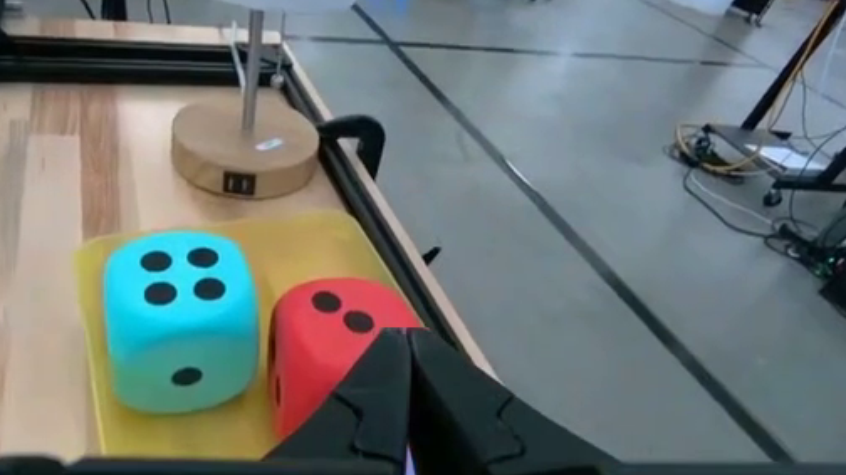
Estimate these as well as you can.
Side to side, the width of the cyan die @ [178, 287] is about 0.078 m.
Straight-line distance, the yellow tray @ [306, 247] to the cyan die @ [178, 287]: 0.166 m.
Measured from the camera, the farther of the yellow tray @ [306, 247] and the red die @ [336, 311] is the yellow tray.
